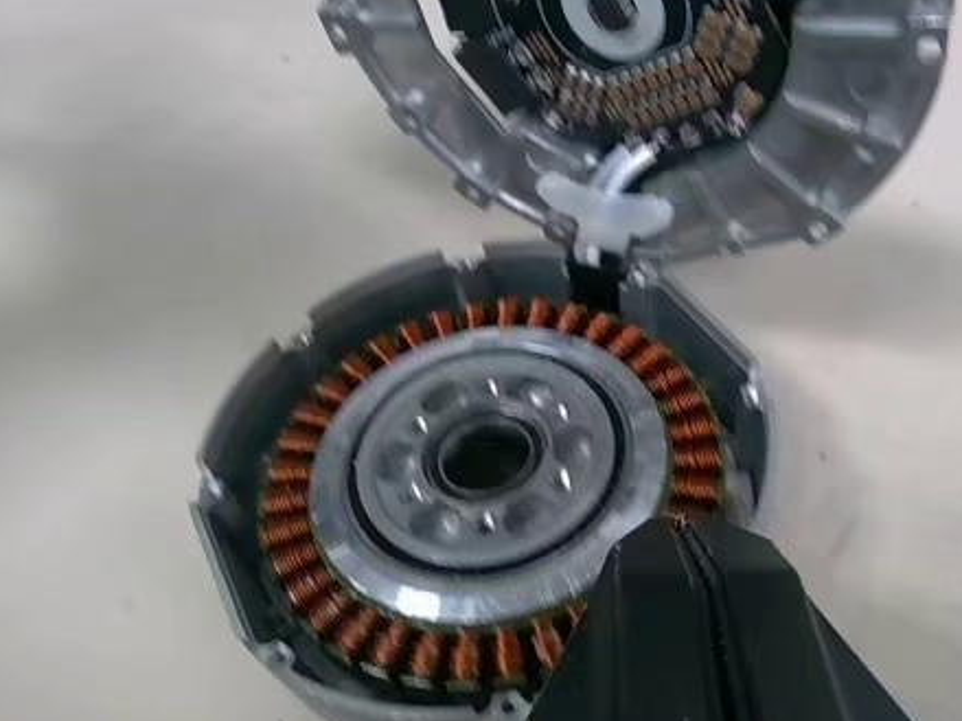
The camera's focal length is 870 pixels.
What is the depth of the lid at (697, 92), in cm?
13.4
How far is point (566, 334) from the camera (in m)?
0.151
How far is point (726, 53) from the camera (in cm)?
12.1
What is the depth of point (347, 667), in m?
0.125
